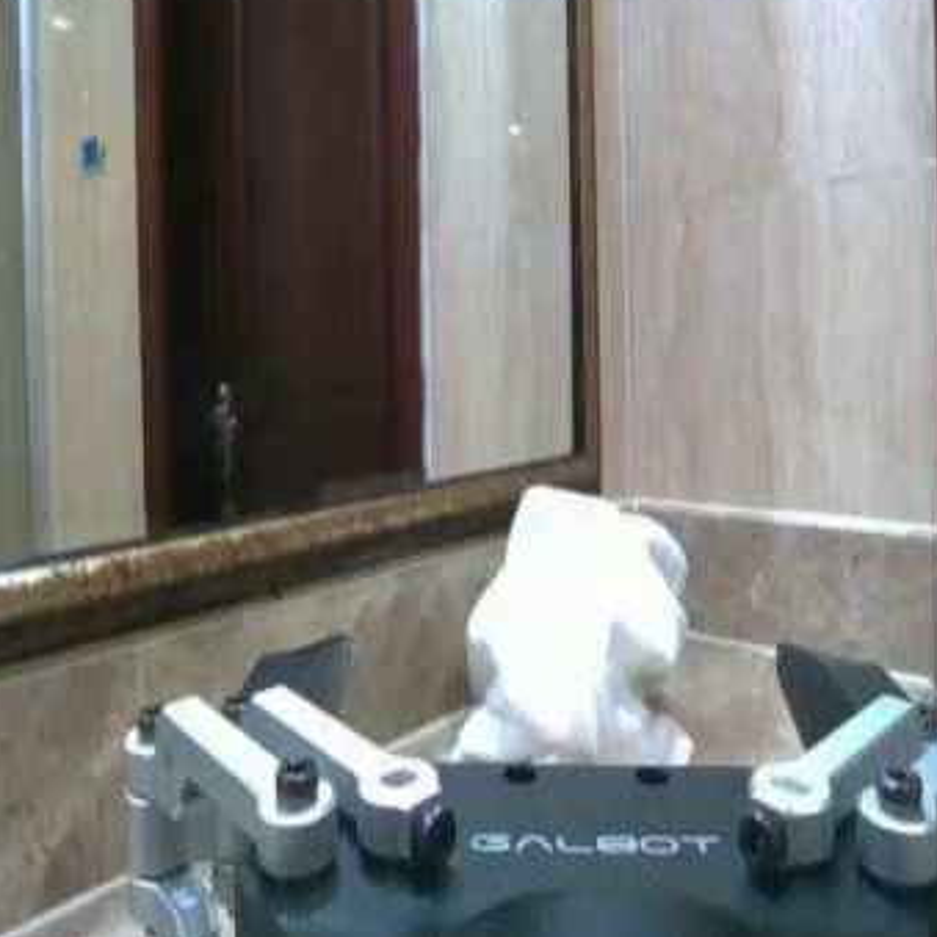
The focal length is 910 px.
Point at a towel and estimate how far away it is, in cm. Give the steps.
Position in the image: (579, 620)
Endpoints: (469, 622), (685, 629)
Span in the image = sqrt((685 - 469)^2 + (629 - 622)^2) = 216 px
Physical span: about 19.1 cm
Depth = focal length * physical span / span in the image = 910 * 19.1 / 216 = 80.5 cm
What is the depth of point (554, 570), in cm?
78.7
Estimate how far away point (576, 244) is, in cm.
104.8
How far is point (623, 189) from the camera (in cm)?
116.7
